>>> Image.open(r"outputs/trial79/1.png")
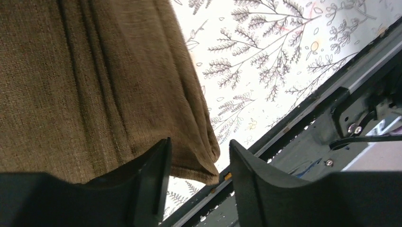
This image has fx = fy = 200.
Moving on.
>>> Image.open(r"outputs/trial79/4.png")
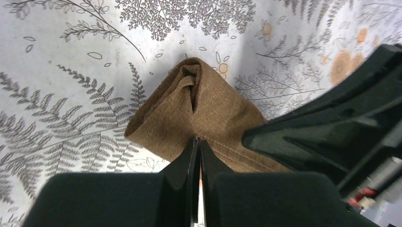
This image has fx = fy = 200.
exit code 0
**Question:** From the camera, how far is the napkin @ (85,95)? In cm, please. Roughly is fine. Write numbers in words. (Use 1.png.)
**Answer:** Thirteen centimetres.

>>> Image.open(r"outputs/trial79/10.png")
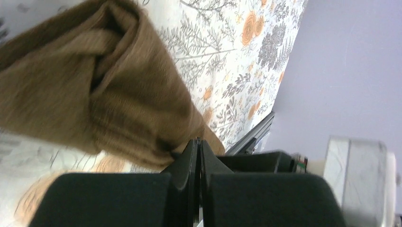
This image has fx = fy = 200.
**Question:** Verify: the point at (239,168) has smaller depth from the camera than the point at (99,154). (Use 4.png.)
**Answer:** Nope.

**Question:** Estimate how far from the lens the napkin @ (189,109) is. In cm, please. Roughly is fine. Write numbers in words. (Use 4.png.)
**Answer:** Fifteen centimetres.

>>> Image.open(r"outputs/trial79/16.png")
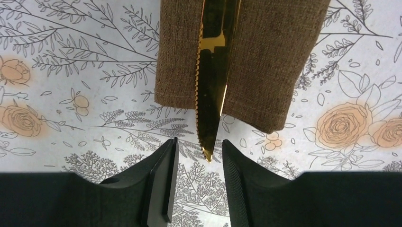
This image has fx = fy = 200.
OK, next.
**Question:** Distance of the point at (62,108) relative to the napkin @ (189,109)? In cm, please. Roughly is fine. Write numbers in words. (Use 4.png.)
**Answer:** Nine centimetres.

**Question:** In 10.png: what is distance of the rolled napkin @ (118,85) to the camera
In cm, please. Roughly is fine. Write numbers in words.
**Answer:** Twelve centimetres.

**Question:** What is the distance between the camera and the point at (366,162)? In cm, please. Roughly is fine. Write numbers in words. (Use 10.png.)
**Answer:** Nine centimetres.

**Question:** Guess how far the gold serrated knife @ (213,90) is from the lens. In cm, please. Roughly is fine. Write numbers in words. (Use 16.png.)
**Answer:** Twelve centimetres.

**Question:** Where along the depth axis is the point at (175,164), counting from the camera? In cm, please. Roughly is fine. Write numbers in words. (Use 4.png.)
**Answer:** Nine centimetres.

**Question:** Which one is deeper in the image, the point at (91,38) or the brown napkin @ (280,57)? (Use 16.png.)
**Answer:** The point at (91,38).

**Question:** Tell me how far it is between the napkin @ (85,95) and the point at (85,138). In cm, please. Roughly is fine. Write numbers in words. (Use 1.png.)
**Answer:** Three centimetres.

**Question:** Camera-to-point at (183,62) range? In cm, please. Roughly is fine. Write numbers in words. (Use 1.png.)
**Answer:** Fourteen centimetres.

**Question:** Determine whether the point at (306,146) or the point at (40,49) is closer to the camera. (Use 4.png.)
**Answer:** The point at (40,49).

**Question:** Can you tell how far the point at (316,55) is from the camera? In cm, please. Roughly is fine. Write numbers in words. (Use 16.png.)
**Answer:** Thirteen centimetres.

